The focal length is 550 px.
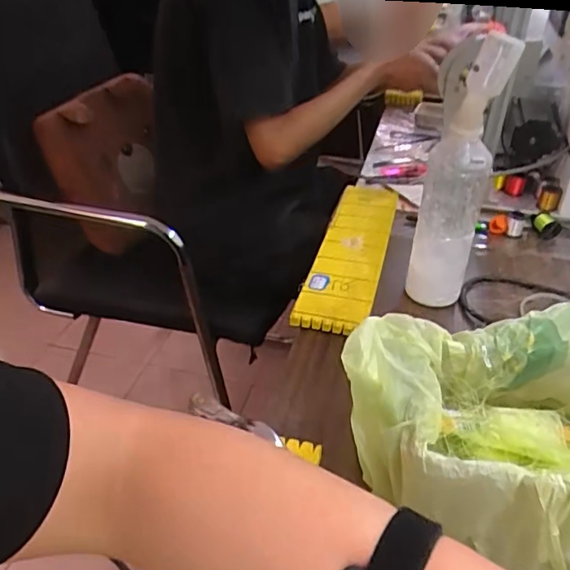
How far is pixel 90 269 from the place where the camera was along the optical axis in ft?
3.58

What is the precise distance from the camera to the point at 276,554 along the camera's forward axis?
0.784 feet

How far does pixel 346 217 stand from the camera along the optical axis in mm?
796

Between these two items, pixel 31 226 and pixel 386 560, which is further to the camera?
pixel 31 226

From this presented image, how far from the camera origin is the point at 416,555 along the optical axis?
0.744 ft

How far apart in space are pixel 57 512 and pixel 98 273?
0.89 meters

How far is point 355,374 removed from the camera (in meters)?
0.40

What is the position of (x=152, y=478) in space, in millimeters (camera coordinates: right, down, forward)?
(-61, 89, 252)

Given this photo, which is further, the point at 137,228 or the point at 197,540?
the point at 137,228

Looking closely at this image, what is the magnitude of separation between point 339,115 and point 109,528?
3.087ft

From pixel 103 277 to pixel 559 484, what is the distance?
3.089 ft

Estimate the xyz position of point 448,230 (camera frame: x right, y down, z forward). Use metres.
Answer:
(0.174, -0.059, 0.587)

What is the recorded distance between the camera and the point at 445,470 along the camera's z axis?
33.3 centimetres

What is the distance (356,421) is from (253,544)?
0.18 meters

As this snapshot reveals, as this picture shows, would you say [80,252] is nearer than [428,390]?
No

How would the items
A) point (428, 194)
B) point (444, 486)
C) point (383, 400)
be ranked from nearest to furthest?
point (444, 486), point (383, 400), point (428, 194)

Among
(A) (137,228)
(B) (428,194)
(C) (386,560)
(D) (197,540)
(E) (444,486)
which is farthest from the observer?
(A) (137,228)

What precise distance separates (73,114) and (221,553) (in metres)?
1.14

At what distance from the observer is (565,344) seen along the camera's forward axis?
41.1cm

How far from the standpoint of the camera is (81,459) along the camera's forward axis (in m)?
0.26

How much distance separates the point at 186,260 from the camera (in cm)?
93.5

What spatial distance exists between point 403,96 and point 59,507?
48.36 inches

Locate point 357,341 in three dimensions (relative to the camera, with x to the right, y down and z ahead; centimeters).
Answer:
(5.3, 4.2, 40.8)
